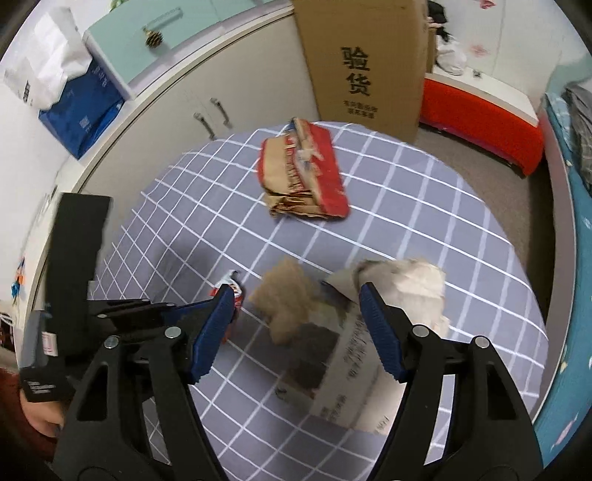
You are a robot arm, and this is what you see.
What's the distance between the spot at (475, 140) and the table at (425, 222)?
~47.3 inches
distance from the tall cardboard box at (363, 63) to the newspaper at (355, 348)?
The distance is about 34.4 inches.
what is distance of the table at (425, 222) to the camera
I'd estimate 7.4 inches.
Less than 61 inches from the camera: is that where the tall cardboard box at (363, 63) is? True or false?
true
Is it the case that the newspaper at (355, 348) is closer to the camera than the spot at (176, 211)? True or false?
true
